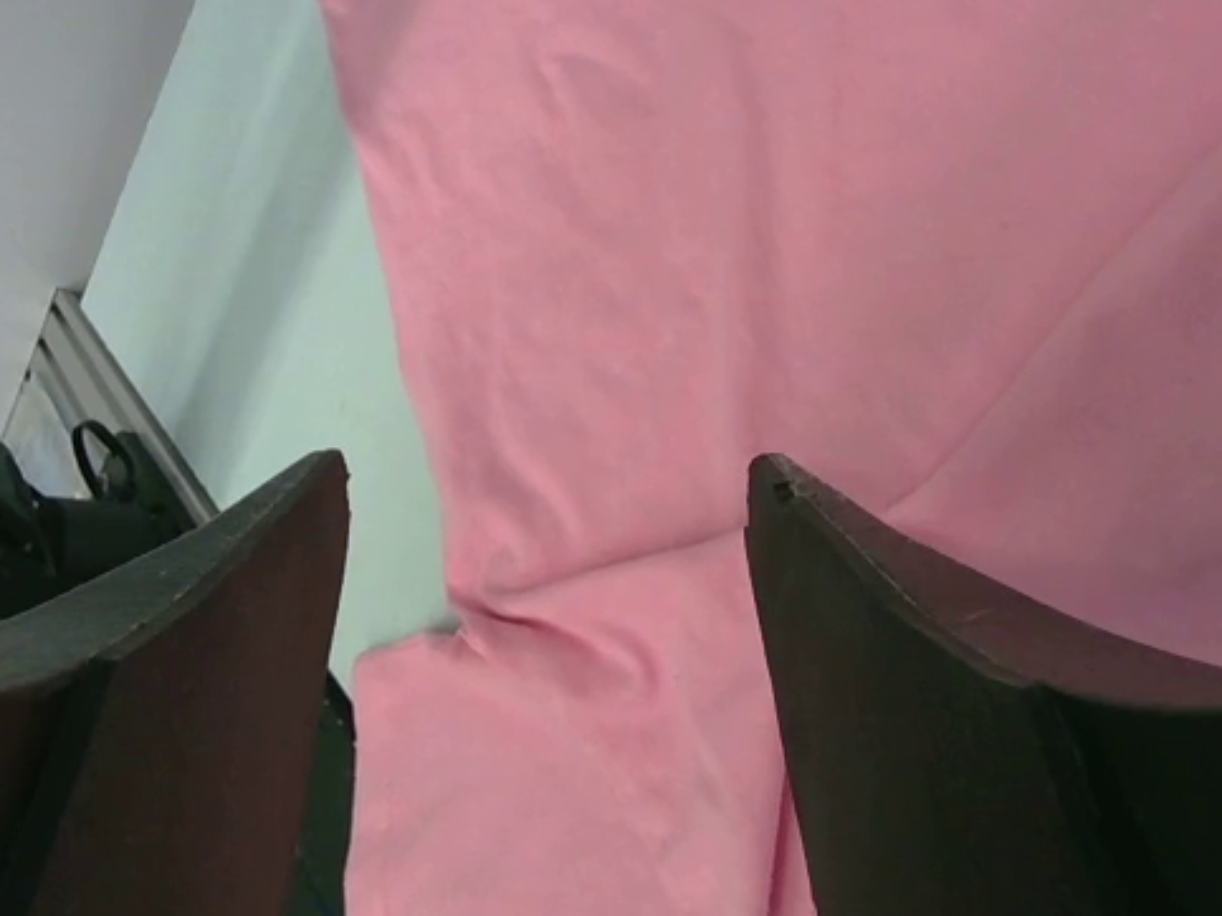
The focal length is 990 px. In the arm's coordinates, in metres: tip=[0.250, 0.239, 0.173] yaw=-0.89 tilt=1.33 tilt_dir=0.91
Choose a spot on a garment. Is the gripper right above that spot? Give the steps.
Garment: at (820, 125)
Where the gripper would land: (955, 569)
Gap right in the image: about -0.020 m
Gap up in the image: about 0.137 m
Image right, in the arm's axes = (cos(yaw), sin(yaw)) = (cos(-0.89), sin(-0.89)) = (0.629, -0.777)
Image up, in the arm's axes = (-sin(yaw), cos(yaw)) = (0.777, 0.629)
Move = gap right * image right + gap up * image up = -0.020 * (0.629, -0.777) + 0.137 * (0.777, 0.629) = (0.094, 0.102) m
New position = tip + move = (0.250, 0.239) + (0.094, 0.102) = (0.344, 0.341) m
Distance to move = sqrt(0.094^2 + 0.102^2) = 0.139 m
Lined up (within 0.02 m)? 0.139 >= 0.02, so no
